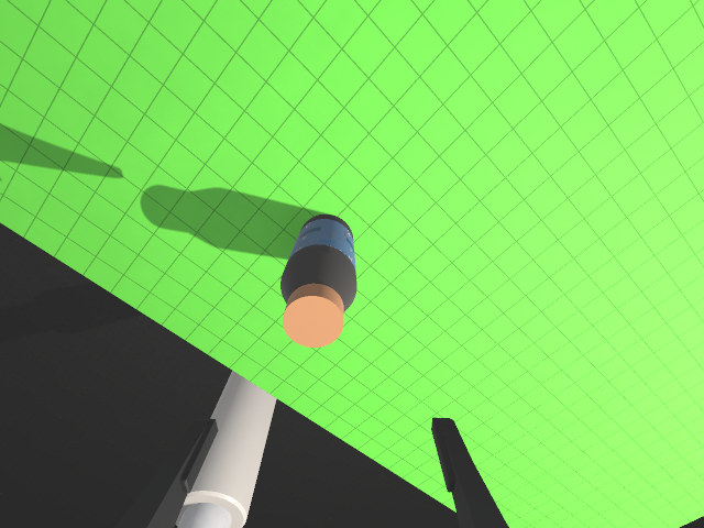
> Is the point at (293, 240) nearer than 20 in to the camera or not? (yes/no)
Yes
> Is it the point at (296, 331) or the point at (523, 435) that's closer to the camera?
The point at (296, 331)
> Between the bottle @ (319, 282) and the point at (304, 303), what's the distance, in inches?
0.7 in
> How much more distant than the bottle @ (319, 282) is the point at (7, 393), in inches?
46.5 in
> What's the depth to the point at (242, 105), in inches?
9.0 in
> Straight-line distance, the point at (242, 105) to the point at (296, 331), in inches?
6.7 in
